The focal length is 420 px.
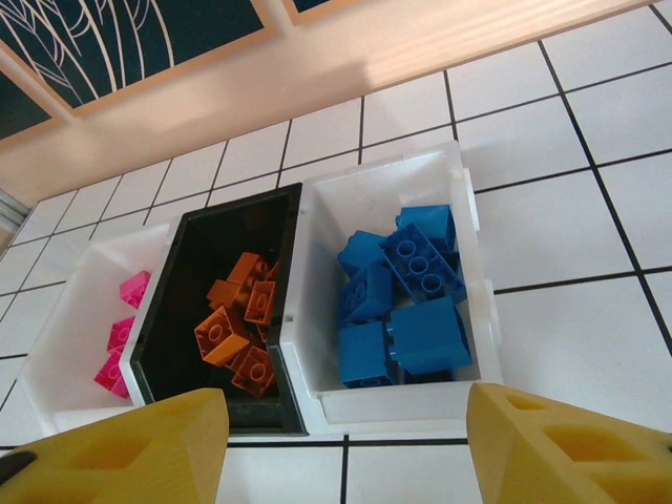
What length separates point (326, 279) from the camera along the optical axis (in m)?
0.304

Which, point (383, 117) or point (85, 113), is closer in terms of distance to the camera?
point (383, 117)

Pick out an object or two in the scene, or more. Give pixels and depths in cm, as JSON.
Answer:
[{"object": "white bin", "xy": [316, 316], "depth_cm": 27.6}, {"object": "black bin", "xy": [169, 316], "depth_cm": 31.9}]

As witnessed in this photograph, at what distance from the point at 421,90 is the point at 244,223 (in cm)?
26.1

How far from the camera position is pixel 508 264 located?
30.6cm

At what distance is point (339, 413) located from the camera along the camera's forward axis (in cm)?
24.9

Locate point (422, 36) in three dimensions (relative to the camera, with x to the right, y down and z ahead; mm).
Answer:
(96, -244, 456)

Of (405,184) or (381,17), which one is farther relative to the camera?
(381,17)

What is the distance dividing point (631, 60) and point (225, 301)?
0.422 metres

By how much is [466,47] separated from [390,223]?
0.842 ft

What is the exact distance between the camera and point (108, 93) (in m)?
0.543

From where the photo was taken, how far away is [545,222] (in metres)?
0.314

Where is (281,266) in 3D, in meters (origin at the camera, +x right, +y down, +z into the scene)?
(-0.037, 0.007, 0.286)

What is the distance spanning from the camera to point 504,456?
7.4 cm

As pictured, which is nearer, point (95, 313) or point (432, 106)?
point (95, 313)

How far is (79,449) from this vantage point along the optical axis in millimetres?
66

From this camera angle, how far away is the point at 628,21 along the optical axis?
403 mm

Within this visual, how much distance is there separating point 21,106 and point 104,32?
0.198 metres
